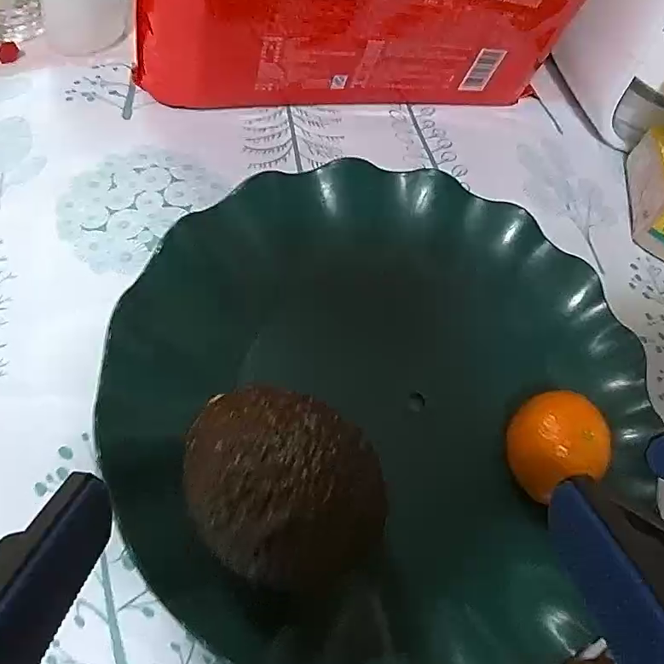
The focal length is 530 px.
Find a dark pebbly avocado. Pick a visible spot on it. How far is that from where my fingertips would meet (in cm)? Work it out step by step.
Where the fingertips would meet: pixel (323, 467), depth: about 13.1 cm
Dark pebbly avocado: pixel (286, 500), depth: about 13.2 cm
Forward = object depth - fingertip depth = 13.2 - 13.1 = 0.1 cm
Right of the fingertips: about -0.9 cm
Down from the fingertips: about 1.0 cm
Straight-line distance = sqrt(forward^2 + right^2 + down^2) = sqrt(0.1^2 + (-0.9)^2 + 1.0^2) = 1.3 cm
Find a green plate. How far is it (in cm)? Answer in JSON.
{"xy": [419, 304], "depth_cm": 23.6}
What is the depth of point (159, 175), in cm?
25.8
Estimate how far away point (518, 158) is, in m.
0.32
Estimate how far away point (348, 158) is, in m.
0.25
